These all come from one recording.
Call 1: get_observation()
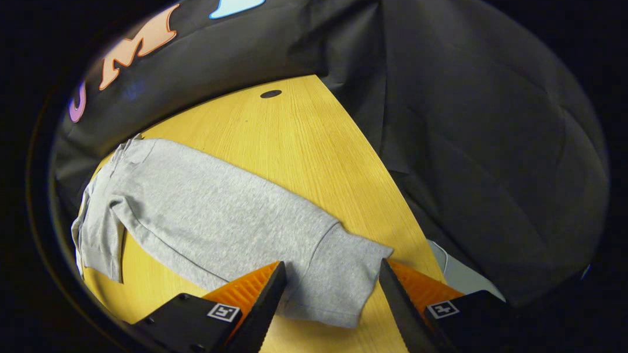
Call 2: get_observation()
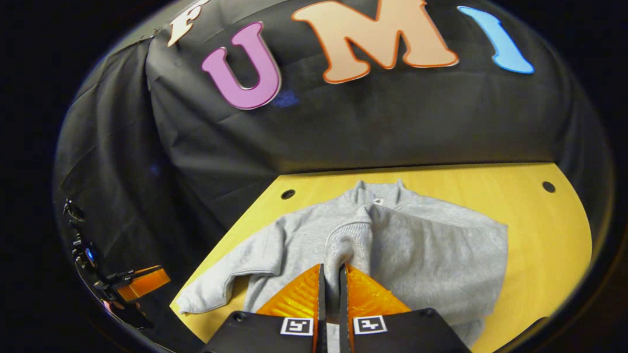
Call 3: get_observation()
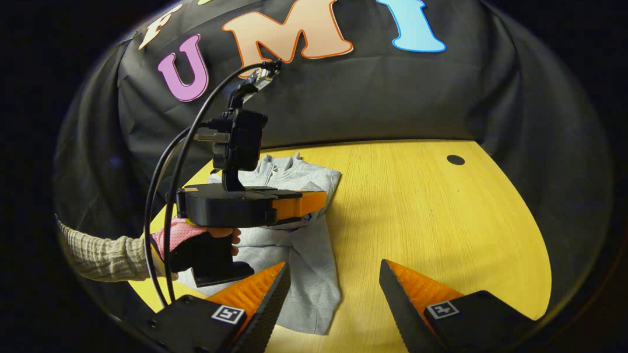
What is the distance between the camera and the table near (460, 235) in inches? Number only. 9.0
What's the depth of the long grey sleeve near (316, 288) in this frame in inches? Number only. 8.8
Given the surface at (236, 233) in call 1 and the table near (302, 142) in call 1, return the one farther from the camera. table near (302, 142) in call 1
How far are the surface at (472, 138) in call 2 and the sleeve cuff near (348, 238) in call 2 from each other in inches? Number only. 18.5
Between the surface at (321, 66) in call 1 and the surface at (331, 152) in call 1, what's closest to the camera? surface at (331, 152) in call 1
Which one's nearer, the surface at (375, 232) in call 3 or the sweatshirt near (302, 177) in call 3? surface at (375, 232) in call 3
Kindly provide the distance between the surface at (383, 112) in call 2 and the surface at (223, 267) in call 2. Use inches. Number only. 23.0
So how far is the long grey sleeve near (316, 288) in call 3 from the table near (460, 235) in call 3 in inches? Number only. 10.1
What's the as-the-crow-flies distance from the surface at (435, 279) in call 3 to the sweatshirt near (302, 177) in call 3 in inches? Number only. 14.6
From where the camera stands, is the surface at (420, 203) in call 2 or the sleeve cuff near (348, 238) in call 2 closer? sleeve cuff near (348, 238) in call 2
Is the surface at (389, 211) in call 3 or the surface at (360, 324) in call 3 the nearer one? surface at (360, 324) in call 3
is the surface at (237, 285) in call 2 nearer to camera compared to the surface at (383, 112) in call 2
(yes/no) Yes.
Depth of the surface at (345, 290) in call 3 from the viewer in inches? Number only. 8.5
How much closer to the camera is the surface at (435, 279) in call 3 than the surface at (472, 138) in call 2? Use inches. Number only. 6.5
